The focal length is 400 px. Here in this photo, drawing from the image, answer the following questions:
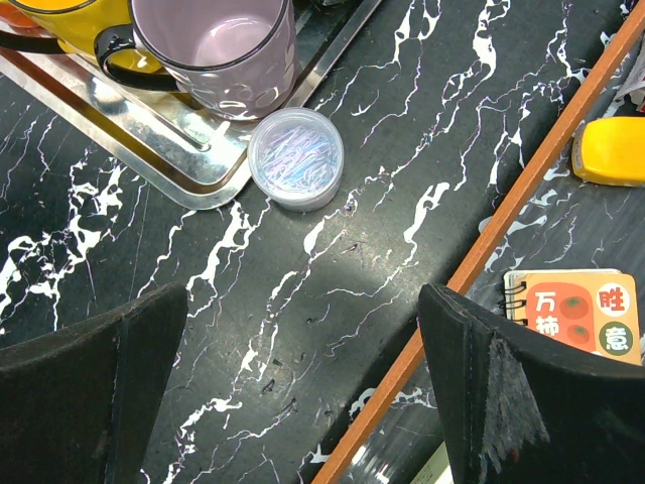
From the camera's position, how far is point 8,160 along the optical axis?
308 millimetres

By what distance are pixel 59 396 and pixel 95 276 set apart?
0.257 m

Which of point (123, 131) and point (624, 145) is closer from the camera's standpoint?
point (624, 145)

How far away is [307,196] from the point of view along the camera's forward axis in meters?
0.242

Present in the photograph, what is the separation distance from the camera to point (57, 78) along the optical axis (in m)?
0.308

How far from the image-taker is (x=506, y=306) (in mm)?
275

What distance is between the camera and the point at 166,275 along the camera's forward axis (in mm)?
297

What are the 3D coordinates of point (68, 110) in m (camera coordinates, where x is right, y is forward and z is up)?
(-0.194, 0.298, 0.103)

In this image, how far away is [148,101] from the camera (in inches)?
11.96

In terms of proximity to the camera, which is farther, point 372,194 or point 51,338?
point 372,194

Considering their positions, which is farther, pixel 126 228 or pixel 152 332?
pixel 126 228

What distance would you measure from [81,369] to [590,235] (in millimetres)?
315

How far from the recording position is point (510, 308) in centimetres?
27.1

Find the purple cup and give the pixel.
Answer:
[217, 40]

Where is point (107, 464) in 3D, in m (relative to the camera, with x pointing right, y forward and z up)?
(-0.050, 0.091, -0.051)

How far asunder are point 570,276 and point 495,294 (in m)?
0.050

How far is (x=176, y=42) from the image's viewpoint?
0.854 feet

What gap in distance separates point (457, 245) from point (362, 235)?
0.069 metres

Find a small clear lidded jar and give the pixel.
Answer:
[296, 159]
